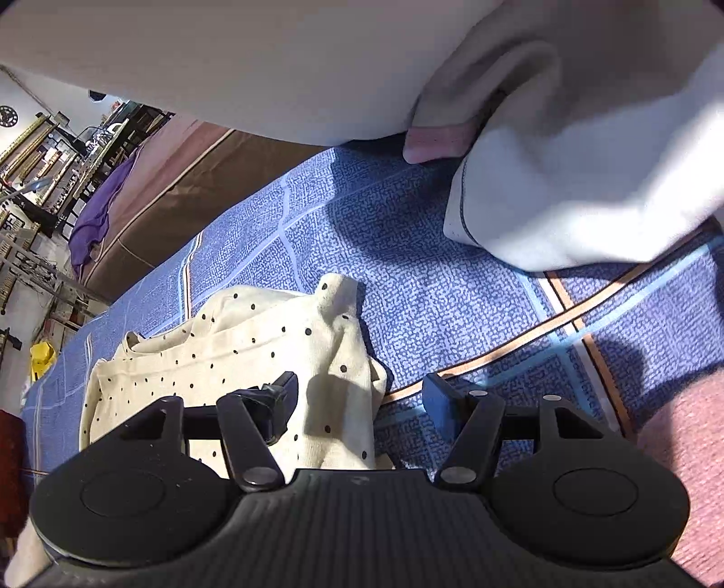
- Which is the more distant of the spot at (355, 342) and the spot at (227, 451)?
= spot at (355, 342)
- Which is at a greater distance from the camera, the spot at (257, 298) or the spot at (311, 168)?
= spot at (311, 168)
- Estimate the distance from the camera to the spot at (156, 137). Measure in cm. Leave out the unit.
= 101.1
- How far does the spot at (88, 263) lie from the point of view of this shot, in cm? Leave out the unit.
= 78.3
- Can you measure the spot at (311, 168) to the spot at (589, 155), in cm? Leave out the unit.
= 25.3
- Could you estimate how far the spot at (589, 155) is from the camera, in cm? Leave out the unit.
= 14.5
